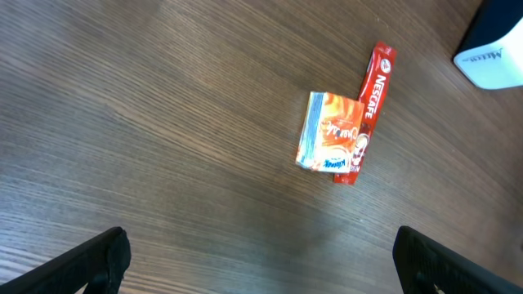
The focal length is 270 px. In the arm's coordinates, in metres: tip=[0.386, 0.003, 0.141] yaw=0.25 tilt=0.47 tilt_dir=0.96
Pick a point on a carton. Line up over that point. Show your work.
Carton: pixel (328, 130)
Spot straight below the gripper: (198, 159)
Offset right in the image ≈ 0.115 m
Offset up in the image ≈ 0.025 m
Image right, in the arm's axes = (cos(yaw), sin(yaw)) = (cos(0.25), sin(0.25)) = (0.969, 0.247)
Image up, in the arm's axes = (-sin(yaw), cos(yaw)) = (-0.247, 0.969)
Move = offset right × image right + offset up × image up = 0.115 × (0.969, 0.247) + 0.025 × (-0.247, 0.969) = (0.105, 0.053) m
New position = tip + move = (0.386, 0.003) + (0.105, 0.053) = (0.491, 0.056) m
Distance to move = √(0.105² + 0.053²) = 0.118 m
Lined up to begin with (within 0.02 m)? 0.118 ≥ 0.02, so no
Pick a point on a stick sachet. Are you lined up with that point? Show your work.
Stick sachet: pixel (369, 97)
Spot straight below the gripper: (198, 159)
Offset right in the image ≈ 0.180 m
Offset up in the image ≈ 0.058 m
Image right, in the arm's axes = (cos(yaw), sin(yaw)) = (cos(0.25), sin(0.25)) = (0.969, 0.247)
Image up, in the arm's axes = (-sin(yaw), cos(yaw)) = (-0.247, 0.969)
Move = offset right × image right + offset up × image up = 0.180 × (0.969, 0.247) + 0.058 × (-0.247, 0.969) = (0.160, 0.101) m
New position = tip + move = (0.386, 0.003) + (0.160, 0.101) = (0.546, 0.104) m
Distance to move = √(0.160² + 0.101²) = 0.189 m
Lined up (within 0.02 m)? 0.189 ≥ 0.02, so no
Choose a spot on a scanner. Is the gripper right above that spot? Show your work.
Scanner: pixel (494, 60)
Spot straight below the gripper: (198, 159)
Offset right in the image ≈ 0.330 m
Offset up in the image ≈ 0.101 m
Image right, in the arm's axes = (cos(yaw), sin(yaw)) = (cos(0.25), sin(0.25)) = (0.969, 0.247)
Image up, in the arm's axes = (-sin(yaw), cos(yaw)) = (-0.247, 0.969)
Move = offset right × image right + offset up × image up = 0.330 × (0.969, 0.247) + 0.101 × (-0.247, 0.969) = (0.295, 0.179) m
New position = tip + move = (0.386, 0.003) + (0.295, 0.179) = (0.681, 0.182) m
Distance to move = √(0.295² + 0.179²) = 0.345 m
Lined up (within 0.02 m)? 0.345 ≥ 0.02, so no
